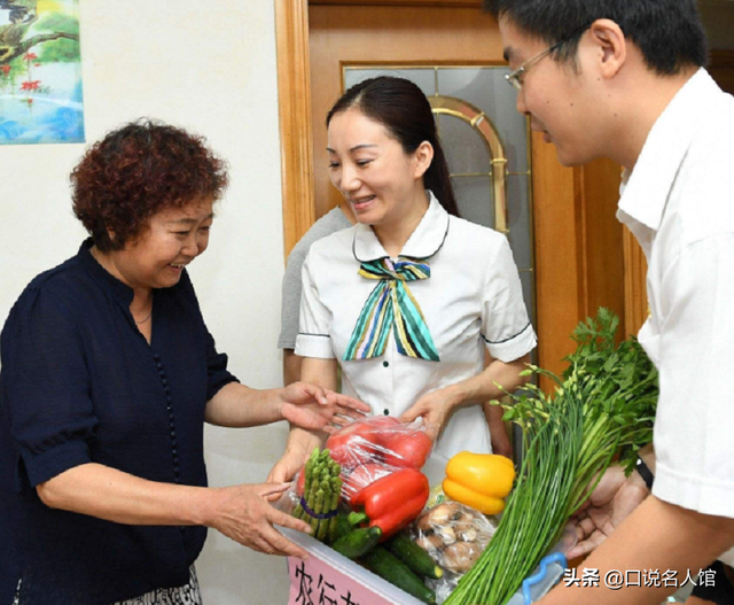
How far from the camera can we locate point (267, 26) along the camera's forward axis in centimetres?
245

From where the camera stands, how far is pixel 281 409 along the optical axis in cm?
163

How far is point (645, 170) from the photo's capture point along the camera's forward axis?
830 millimetres

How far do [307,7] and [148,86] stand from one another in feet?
1.94

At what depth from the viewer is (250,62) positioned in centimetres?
244

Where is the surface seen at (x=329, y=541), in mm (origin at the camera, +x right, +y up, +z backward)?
(-55, -354, -1112)

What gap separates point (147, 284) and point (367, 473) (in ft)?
2.08

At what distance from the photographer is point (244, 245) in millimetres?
2473

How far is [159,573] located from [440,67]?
1929 mm

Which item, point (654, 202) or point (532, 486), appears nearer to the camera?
point (654, 202)

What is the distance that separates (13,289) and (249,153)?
859 mm

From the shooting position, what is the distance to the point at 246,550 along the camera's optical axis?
98.8 inches

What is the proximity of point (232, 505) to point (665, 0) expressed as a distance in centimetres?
95

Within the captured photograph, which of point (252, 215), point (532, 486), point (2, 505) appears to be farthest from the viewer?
point (252, 215)

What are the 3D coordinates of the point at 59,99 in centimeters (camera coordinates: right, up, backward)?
(-96, 63, -234)

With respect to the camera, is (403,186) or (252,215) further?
(252,215)

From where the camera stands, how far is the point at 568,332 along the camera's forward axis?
2.75 m

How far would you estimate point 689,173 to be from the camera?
0.77 m

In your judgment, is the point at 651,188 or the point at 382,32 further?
the point at 382,32

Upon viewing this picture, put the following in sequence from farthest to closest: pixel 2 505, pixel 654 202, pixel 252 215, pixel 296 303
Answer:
pixel 252 215
pixel 296 303
pixel 2 505
pixel 654 202

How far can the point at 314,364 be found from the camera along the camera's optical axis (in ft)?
5.72

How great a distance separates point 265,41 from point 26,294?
1394 millimetres

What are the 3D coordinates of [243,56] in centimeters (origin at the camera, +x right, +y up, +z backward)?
(-40, 80, -244)
